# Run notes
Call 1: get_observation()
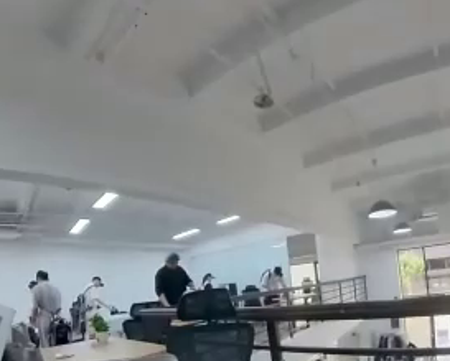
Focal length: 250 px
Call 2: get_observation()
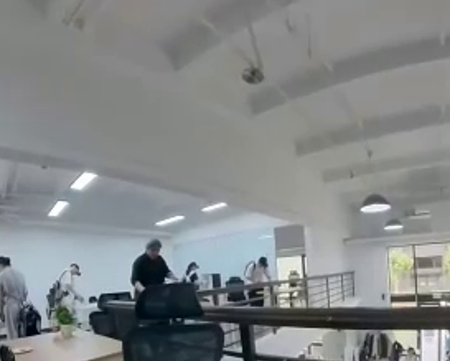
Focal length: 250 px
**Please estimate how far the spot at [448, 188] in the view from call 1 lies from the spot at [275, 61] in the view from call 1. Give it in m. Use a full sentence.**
The vector from the spot at [448, 188] in the view from call 1 to the spot at [275, 61] in the view from call 1 has a length of 5.11 m.

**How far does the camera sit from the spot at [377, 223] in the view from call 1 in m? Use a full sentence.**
Looking through the camera, the spot at [377, 223] in the view from call 1 is about 5.82 m away.

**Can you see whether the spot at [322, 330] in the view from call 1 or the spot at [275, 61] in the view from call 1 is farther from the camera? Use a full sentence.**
Seen from the camera, of the spot at [322, 330] in the view from call 1 and the spot at [275, 61] in the view from call 1 the further one is the spot at [322, 330] in the view from call 1.

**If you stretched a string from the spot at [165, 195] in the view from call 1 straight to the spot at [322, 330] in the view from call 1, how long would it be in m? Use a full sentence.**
The direct distance between the spot at [165, 195] in the view from call 1 and the spot at [322, 330] in the view from call 1 works out to 4.06 m.

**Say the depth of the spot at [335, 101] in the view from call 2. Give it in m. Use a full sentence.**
The picture puts the spot at [335, 101] in the view from call 2 at a depth of 3.71 m.

